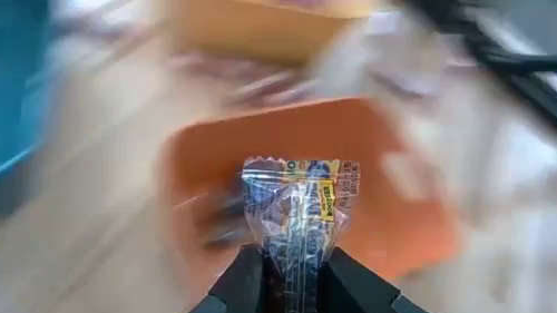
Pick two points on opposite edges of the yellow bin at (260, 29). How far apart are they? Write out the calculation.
Real size: about 15.8 cm
Opposite edges: (174, 32), (338, 32)
Apparent size = 338 - 174 = 164 px
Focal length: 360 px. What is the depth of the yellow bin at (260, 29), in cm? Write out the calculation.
Depth = focal length * real size / apparent size = 360 * 15.8 / 164 = 34.7 cm
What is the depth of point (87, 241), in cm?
25.0
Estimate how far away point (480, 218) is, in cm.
41.5
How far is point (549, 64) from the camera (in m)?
0.521
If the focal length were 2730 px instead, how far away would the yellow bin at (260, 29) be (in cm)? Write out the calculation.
Depth = focal length * real size / apparent size = 2730 * 15.8 / 164 = 263.0 cm
